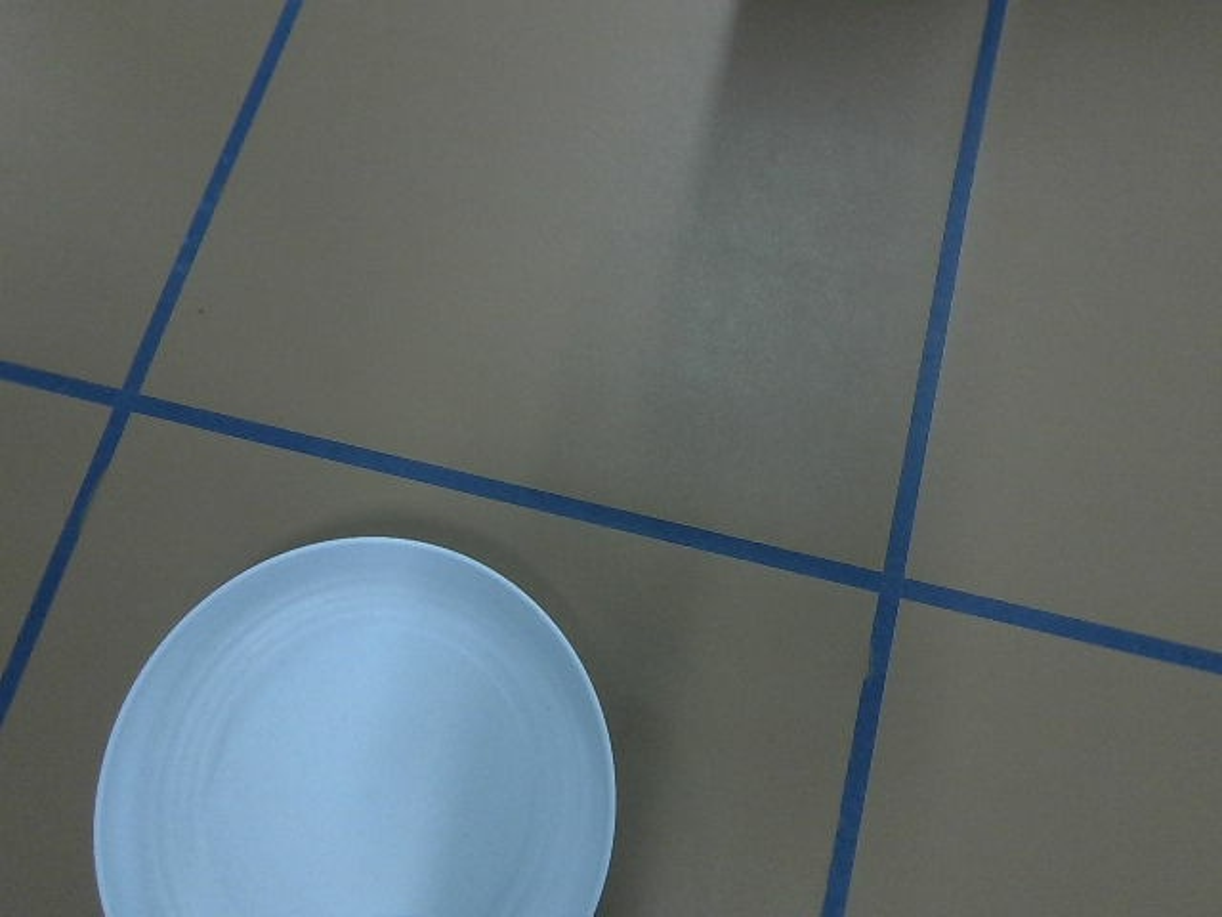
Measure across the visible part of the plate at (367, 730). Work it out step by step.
Actual size ≈ 22.4 cm
Opposite edges: (115, 727), (604, 727)
Apparent size = 604 - 115 = 489 px
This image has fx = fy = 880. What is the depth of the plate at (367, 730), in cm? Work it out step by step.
Depth = focal length × actual size / apparent size = 880 × 22.4 / 489 = 40.3 cm
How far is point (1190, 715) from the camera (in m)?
0.410
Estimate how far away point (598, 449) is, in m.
0.451
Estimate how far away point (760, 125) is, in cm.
49.6
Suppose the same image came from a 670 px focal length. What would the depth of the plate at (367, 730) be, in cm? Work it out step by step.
Depth = focal length × actual size / apparent size = 670 × 22.4 / 489 = 30.7 cm
